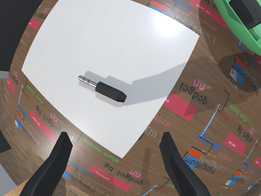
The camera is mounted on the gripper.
Work out whether the plug at (105, 89) or the surface at (21, 7) is the more distant one.
Options: the plug at (105, 89) | the surface at (21, 7)
the surface at (21, 7)
Guess how far the surface at (81, 139) is from the lens.
Options: 78 millimetres | 156 millimetres
156 millimetres
how far away is the surface at (110, 112) from the camera in this shot
Options: 294 millimetres | 146 millimetres
146 millimetres
which one is more distant the surface at (60, 73) or the surface at (237, 22)
Options: the surface at (60, 73) | the surface at (237, 22)
the surface at (60, 73)
How far away from the viewer does the surface at (135, 22) sit?
Options: 92 millimetres | 132 millimetres
132 millimetres
How far apart are the surface at (81, 139) and the plug at (105, 89) in real space, point to point?
Options: 48 millimetres | 87 millimetres
87 millimetres
I want to know how far the surface at (124, 118) is from the camera.
Options: 415 millimetres | 245 millimetres | 145 millimetres
145 millimetres
